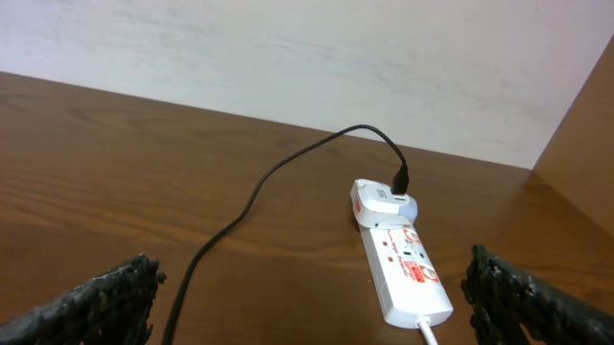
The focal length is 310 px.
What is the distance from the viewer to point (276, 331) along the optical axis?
249 millimetres

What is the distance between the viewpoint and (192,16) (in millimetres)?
507

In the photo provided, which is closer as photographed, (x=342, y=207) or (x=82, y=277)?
(x=82, y=277)

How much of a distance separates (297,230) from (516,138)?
0.555 m

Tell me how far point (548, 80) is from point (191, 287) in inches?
27.52

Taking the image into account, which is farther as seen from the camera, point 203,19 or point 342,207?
point 203,19

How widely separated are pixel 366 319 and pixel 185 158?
0.317 meters

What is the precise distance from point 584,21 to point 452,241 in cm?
48.1

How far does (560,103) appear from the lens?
1.993 feet

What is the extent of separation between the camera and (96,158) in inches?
15.94

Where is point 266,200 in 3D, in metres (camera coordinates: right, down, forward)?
(-0.048, 0.038, 0.394)

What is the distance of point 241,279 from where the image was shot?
28.6cm

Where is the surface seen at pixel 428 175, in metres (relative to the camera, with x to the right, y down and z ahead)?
(0.211, 0.008, 0.527)

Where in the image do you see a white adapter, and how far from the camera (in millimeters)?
[381, 200], 342 millimeters

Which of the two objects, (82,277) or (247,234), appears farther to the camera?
(247,234)

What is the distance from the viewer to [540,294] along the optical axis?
0.066 m

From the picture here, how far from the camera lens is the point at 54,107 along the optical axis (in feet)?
1.647

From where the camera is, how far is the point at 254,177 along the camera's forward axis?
0.431 metres
